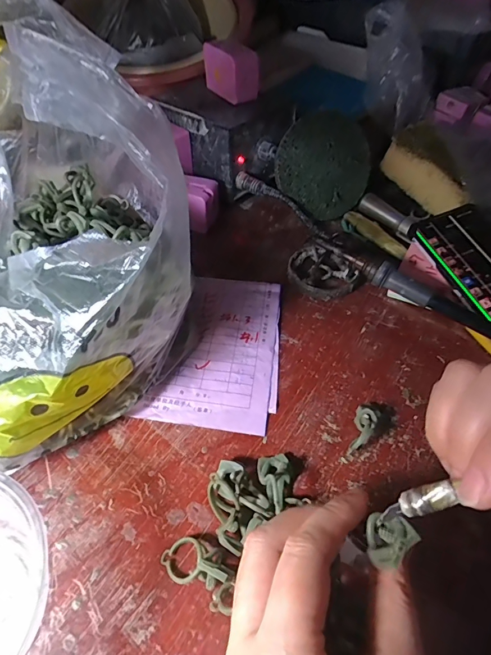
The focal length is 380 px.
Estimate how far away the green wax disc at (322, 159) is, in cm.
41.1
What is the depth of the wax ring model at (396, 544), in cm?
16.3
